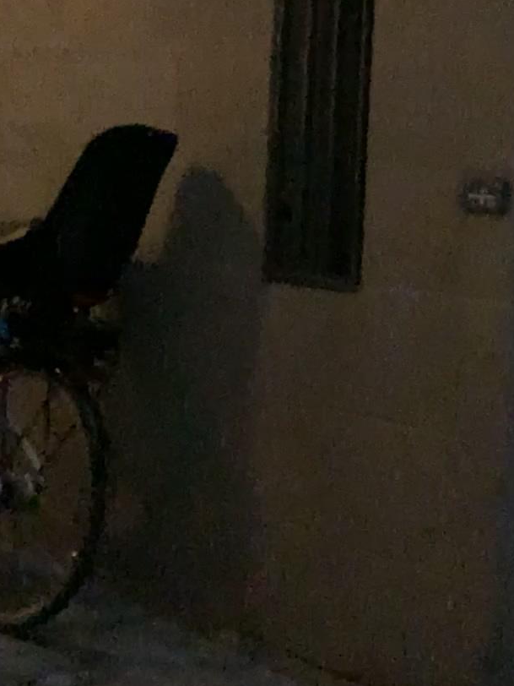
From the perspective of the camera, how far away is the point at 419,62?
2923 millimetres

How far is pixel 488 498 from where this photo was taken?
2.87 metres

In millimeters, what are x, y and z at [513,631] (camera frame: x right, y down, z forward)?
(545, 603, 2976)

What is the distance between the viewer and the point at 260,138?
343cm

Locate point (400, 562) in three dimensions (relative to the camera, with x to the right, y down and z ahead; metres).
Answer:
(0.31, 0.47, 3.06)

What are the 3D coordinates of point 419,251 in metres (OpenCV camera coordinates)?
(0.36, -0.20, 2.97)

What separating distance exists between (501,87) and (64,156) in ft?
5.51

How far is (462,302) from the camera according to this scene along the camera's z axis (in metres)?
2.87

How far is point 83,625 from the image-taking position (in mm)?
3581

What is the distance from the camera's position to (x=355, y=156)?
3129 millimetres

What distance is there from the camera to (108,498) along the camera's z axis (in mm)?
3508

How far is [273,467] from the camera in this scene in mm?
3355

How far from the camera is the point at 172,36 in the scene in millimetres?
3612
